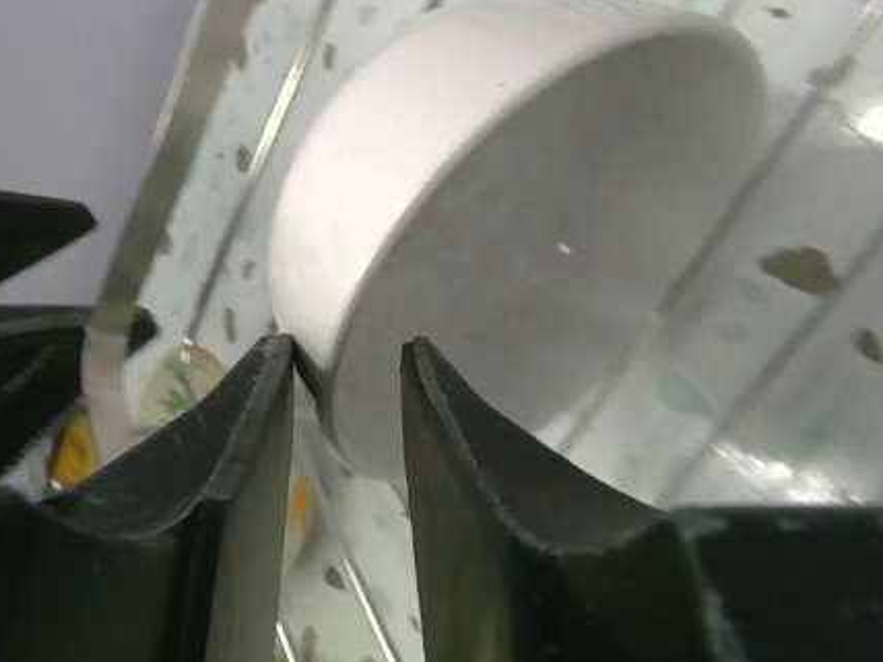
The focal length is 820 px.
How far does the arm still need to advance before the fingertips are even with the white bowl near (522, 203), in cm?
The forward offset of the white bowl near (522, 203) from the gripper's fingertips along the tool axis is 4.6cm.
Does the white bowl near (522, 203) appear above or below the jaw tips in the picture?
In the picture, the white bowl near (522, 203) is above the jaw tips.
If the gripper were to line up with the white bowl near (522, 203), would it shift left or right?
Measured against the claw, the white bowl near (522, 203) lies right.
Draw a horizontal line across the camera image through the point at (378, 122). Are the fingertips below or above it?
In the camera image, the fingertips are below the point at (378, 122).
